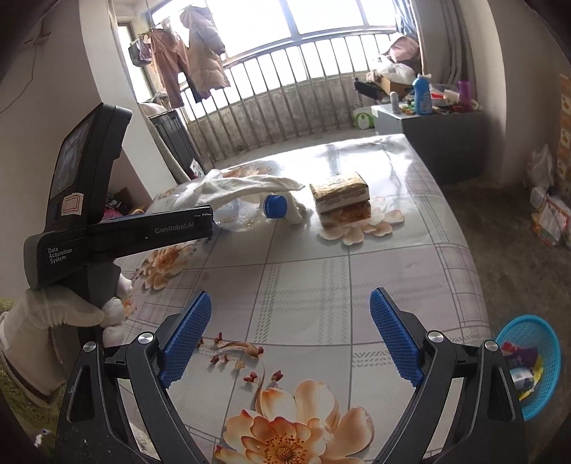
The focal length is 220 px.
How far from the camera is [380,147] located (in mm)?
399

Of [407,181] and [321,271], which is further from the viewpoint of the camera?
[407,181]

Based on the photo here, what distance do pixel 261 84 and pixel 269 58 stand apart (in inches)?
12.16

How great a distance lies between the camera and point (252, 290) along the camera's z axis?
0.778ft

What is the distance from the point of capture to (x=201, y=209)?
0.449 ft

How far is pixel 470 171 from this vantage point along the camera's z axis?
90.3cm

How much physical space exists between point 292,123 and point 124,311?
236.2cm

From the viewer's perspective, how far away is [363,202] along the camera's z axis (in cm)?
29.3

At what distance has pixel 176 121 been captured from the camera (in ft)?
4.944

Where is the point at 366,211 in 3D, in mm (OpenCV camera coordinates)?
(97, -32, 279)

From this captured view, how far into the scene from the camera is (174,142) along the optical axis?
4.813 ft

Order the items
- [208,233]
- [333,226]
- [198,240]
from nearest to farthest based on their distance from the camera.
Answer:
[208,233]
[333,226]
[198,240]

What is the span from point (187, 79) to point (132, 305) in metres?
2.187

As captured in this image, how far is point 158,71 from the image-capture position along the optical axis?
4.012 ft

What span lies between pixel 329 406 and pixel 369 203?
9.75 inches

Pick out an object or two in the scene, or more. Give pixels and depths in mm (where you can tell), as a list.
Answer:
- blue trash basket [532,359]
- bottle [250,212]: 357 mm

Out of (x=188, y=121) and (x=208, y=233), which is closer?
(x=208, y=233)

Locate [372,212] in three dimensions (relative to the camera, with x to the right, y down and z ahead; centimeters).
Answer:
(10.4, -3.0, 27.4)
